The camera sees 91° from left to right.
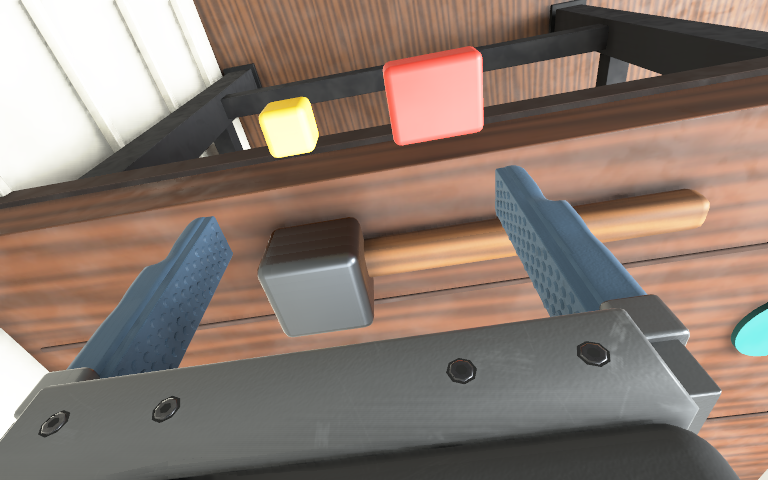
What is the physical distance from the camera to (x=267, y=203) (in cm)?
30.3

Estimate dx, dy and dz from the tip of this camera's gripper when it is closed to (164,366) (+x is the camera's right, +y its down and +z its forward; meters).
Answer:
(-0.052, 0.047, -0.043)

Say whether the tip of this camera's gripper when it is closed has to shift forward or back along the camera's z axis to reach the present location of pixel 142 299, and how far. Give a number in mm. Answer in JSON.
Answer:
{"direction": "back", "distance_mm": 41}

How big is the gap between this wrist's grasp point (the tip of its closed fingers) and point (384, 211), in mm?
157

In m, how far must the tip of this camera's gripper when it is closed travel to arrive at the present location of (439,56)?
0.13

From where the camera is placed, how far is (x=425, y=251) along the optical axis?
0.30 m

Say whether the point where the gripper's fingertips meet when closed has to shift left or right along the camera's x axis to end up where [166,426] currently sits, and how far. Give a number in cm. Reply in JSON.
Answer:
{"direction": "left", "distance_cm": 2.4}

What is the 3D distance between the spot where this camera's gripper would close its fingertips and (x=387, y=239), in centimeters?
15.8

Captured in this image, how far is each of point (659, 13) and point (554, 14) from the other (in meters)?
0.26

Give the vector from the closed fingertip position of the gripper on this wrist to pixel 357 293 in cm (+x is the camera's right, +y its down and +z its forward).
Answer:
(-0.8, 5.0, 12.7)

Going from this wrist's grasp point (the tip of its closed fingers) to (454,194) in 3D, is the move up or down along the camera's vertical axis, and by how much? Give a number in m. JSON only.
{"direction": "up", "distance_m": 0.025}

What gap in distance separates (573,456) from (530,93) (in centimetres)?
111.9

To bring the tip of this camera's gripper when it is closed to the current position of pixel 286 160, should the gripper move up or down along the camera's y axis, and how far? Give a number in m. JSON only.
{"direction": "up", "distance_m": 0.060}

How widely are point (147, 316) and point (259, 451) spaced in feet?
0.23

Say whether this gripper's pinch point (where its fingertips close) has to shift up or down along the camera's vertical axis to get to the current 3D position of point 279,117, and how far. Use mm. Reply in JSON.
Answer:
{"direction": "up", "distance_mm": 63}

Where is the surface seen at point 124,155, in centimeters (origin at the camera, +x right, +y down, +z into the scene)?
(-34.9, -11.4, 51.3)

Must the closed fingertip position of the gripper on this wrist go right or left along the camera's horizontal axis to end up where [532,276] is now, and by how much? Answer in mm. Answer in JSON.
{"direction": "right", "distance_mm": 57}

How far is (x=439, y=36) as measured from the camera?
93.4 centimetres

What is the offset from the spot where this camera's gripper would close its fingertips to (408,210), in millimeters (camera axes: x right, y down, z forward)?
(31, -13, 156)

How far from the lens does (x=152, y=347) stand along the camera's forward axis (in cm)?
10.7
